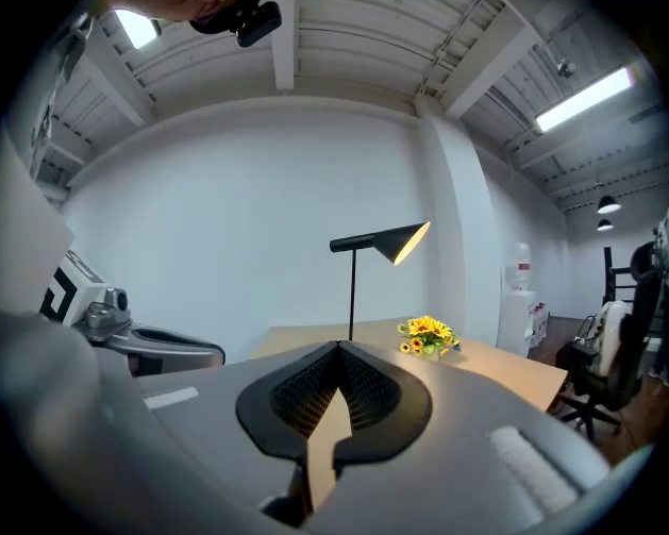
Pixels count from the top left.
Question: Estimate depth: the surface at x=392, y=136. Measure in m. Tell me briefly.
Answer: 1.171 metres or so.

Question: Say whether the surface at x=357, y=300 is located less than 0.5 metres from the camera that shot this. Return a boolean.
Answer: False

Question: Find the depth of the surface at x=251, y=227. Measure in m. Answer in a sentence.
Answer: It's about 0.968 metres away.

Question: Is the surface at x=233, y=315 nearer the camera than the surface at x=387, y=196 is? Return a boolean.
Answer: True

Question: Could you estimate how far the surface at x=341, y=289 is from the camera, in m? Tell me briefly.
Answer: Roughly 1.043 metres from the viewpoint.

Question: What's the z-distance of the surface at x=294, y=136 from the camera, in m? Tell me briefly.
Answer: 1.034 metres.

